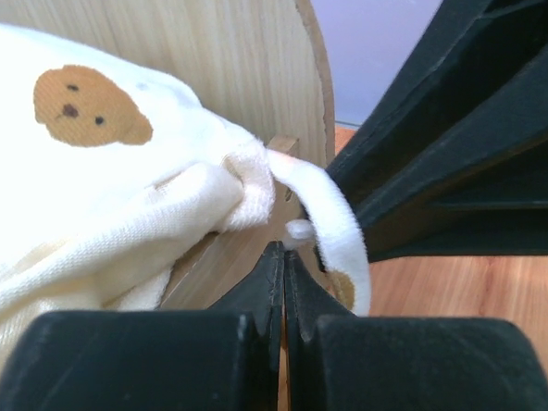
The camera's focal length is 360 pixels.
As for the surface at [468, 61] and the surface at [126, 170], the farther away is the surface at [126, 170].
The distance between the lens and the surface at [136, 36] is 19.2 centimetres.
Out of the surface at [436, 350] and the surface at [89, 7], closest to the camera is the surface at [436, 350].
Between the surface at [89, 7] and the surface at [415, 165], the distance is 19.4 centimetres.
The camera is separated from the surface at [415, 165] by 9.1 centimetres.
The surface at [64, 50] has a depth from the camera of 14.0 centimetres.
